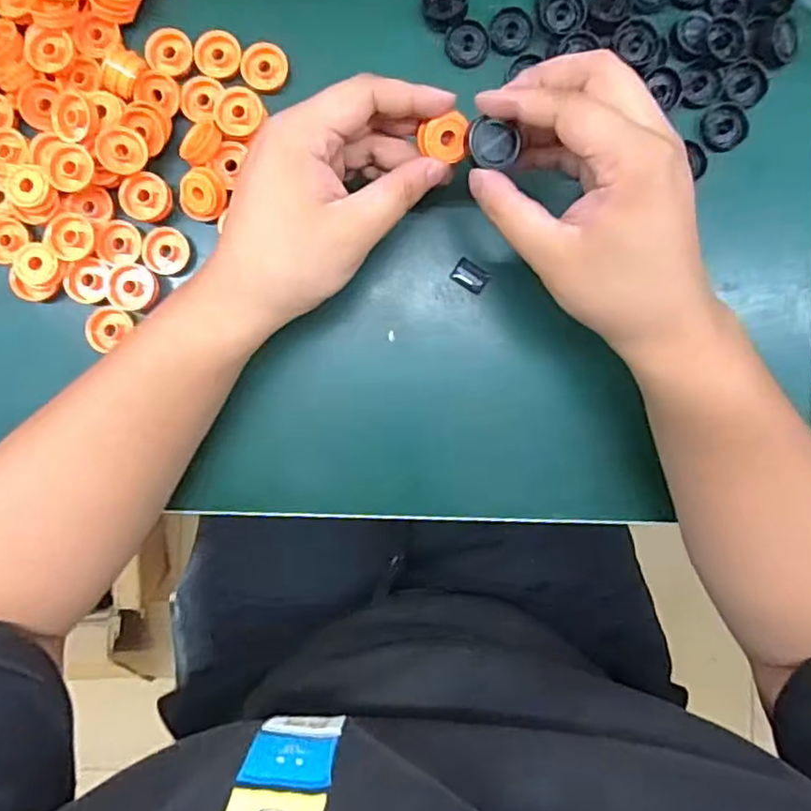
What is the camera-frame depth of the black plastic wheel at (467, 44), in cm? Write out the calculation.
Edges: (467, 19), (467, 69)
True size across the line of sight ≈ 2.9 cm
Apparent size = 69 - 19 = 50 px
Focal length ≈ 640 px
Depth = focal length * true size / apparent size = 640 * 2.9 / 50 = 37.1 cm
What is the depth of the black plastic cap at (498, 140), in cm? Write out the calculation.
Edges: (489, 116), (489, 169)
True size across the line of sight ≈ 2.5 cm
Apparent size = 169 - 116 = 53 px
Depth = focal length * true size / apparent size = 640 * 2.5 / 53 = 30.2 cm
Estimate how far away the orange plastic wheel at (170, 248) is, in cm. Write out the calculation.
Edges: (167, 226), (167, 276)
True size across the line of sight ≈ 2.8 cm
Apparent size = 276 - 226 = 50 px
Depth = focal length * true size / apparent size = 640 * 2.8 / 50 = 35.8 cm
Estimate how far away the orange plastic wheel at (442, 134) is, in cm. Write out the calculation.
Edges: (449, 111), (449, 165)
True size across the line of sight ≈ 2.6 cm
Apparent size = 165 - 111 = 54 px
Depth = focal length * true size / apparent size = 640 * 2.6 / 54 = 30.8 cm
